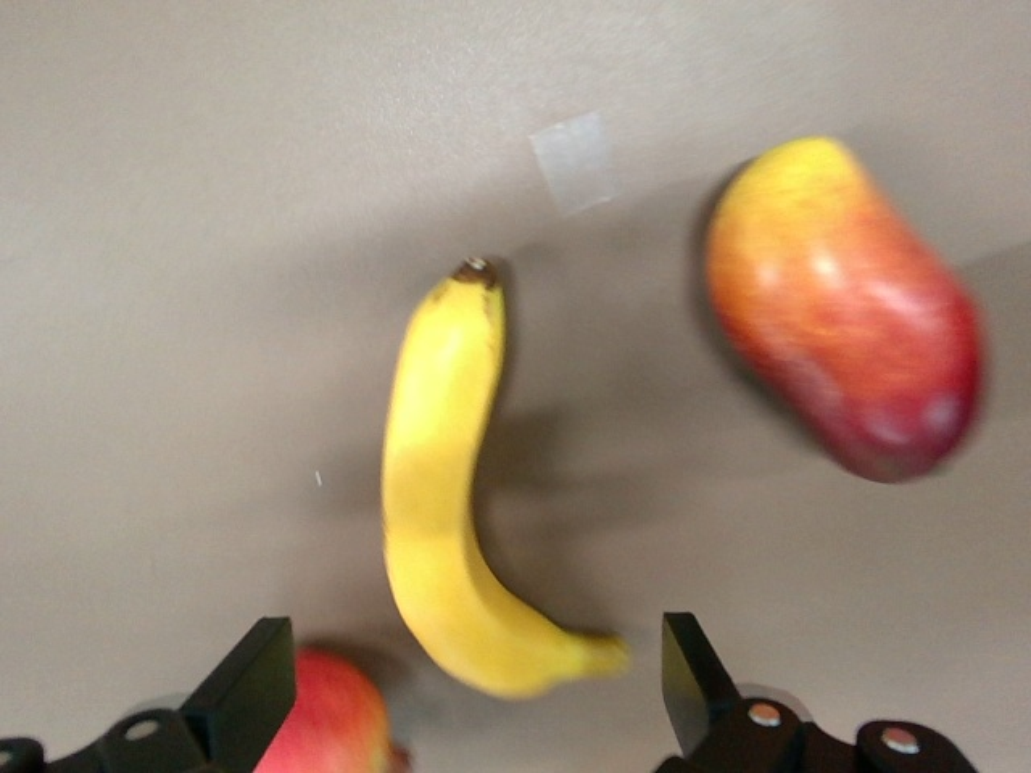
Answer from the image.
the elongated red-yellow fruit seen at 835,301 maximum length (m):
0.106
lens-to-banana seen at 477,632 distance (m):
0.244
